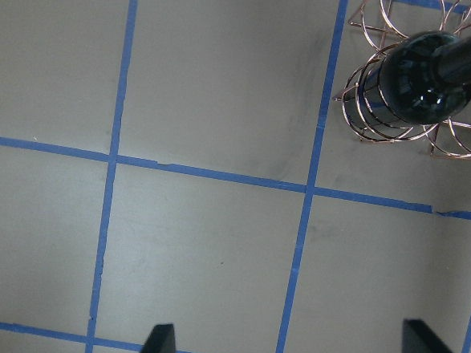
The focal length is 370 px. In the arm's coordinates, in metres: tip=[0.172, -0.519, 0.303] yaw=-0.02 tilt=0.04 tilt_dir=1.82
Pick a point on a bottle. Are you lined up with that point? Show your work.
Bottle: pixel (423, 83)
Spot straight below the gripper: (271, 226)
Gap right in the picture ~ 0.109 m
Gap up in the picture ~ 0.131 m
Picture right, in the arm's axes = (cos(yaw), sin(yaw)) = (cos(-0.02), sin(-0.02)) = (1.000, -0.020)
Picture up, in the arm's axes = (-sin(yaw), cos(yaw)) = (0.020, 1.000)
Move = gap right * picture right + gap up * picture up = 0.109 * (1.000, -0.020) + 0.131 * (0.020, 1.000) = (0.112, 0.129) m
Target = tip + move = (0.172, -0.519) + (0.112, 0.129) = (0.284, -0.390) m
Distance to move = sqrt(0.112**2 + 0.129**2) = 0.171 m
Lined up (within 0.02 m)? 0.171 >= 0.02, so no
